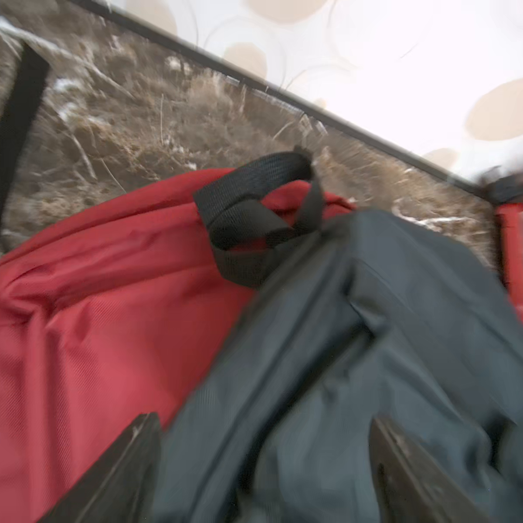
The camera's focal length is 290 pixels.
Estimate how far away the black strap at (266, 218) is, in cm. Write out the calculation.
Real span ≈ 8.4 cm
Opposite edges: (210, 240), (323, 197)
Span in pixels = sqrt((323 - 210)^2 + (240 - 197)^2) = 121 px
Distance = focal length * real span / span in pixels = 290 * 8.4 / 121 = 20.1 cm
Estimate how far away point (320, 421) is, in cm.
17.8
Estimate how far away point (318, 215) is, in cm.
20.7
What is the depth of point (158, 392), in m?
0.206
